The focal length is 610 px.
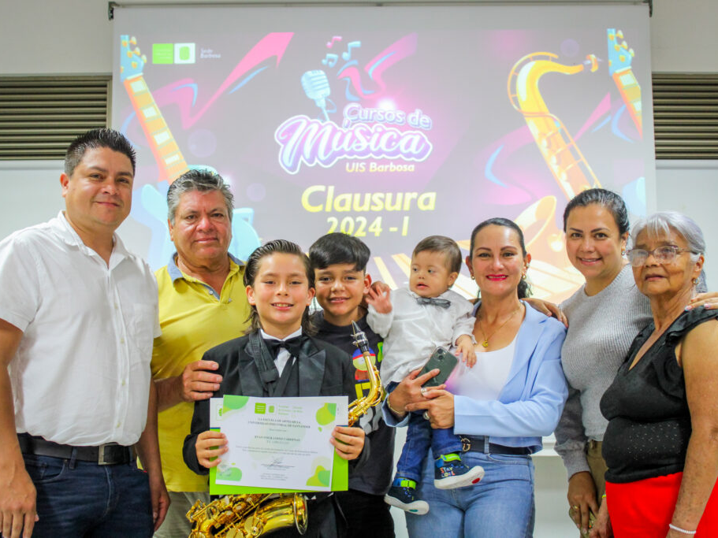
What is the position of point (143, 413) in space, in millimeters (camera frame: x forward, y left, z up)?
(2247, 798, -538)

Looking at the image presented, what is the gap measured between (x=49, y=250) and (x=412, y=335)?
57.4 inches

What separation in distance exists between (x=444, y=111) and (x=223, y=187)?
2.14 metres

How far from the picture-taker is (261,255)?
241cm

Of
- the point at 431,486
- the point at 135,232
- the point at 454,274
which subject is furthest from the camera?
the point at 135,232

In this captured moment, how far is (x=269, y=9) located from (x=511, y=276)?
3026 mm

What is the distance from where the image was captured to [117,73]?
14.2ft

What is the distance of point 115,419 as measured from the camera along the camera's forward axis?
6.92 feet

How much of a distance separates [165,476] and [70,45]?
3.68m

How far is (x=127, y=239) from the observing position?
4.22 m

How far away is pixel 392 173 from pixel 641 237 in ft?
7.80

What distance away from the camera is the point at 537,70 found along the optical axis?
4.39 m

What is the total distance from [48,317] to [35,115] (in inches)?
133

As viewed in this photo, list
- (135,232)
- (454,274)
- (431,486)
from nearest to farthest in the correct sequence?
(431,486) → (454,274) → (135,232)

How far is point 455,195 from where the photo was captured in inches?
170

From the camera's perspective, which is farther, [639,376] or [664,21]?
[664,21]

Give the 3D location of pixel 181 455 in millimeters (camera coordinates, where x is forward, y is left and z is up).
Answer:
(2585, 756, -797)

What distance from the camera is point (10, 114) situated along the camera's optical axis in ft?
15.6

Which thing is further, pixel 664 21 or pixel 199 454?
pixel 664 21

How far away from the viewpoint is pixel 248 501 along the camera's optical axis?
7.23 feet

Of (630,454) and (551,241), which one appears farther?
(551,241)

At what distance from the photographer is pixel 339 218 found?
169 inches

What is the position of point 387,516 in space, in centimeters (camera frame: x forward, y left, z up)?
(261, -12, -106)
